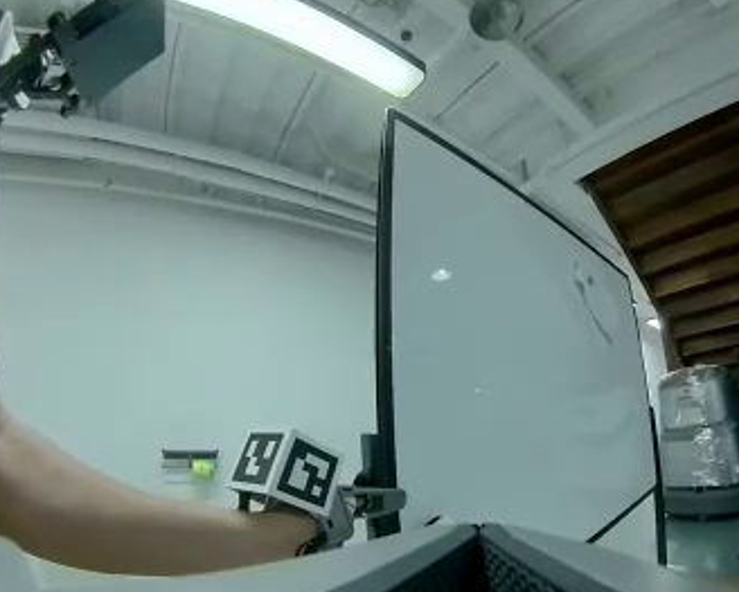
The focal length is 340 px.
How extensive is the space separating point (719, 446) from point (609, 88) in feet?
7.559

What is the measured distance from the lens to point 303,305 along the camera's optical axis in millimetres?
2339

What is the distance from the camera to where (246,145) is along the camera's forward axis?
7.381 ft

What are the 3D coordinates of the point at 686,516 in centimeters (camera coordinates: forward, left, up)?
(122.6, -193.0, -137.0)

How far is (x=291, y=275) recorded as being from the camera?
238.8 cm

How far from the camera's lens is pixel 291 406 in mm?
2041

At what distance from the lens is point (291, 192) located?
2175 millimetres

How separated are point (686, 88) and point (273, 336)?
2.658 metres

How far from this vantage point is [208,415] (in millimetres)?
1836

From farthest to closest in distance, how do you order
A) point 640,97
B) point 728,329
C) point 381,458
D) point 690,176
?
1. point 728,329
2. point 690,176
3. point 640,97
4. point 381,458

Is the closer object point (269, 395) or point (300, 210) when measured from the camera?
point (269, 395)

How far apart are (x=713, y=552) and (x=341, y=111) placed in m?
3.220

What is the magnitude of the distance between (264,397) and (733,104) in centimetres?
325.2

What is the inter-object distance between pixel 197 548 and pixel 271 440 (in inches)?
4.39

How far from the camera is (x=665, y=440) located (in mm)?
1536

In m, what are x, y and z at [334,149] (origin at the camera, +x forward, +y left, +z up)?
(2.274, 0.253, 0.951)

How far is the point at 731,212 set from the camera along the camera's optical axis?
1483 millimetres

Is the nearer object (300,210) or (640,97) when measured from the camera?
(640,97)

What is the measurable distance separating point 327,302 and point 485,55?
175.0 cm

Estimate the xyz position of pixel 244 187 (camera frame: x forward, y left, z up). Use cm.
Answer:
(205.8, 73.8, 63.1)

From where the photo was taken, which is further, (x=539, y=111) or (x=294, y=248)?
(x=294, y=248)

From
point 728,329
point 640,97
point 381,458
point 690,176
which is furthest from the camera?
point 728,329

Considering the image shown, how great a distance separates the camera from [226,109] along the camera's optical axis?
1.977 metres
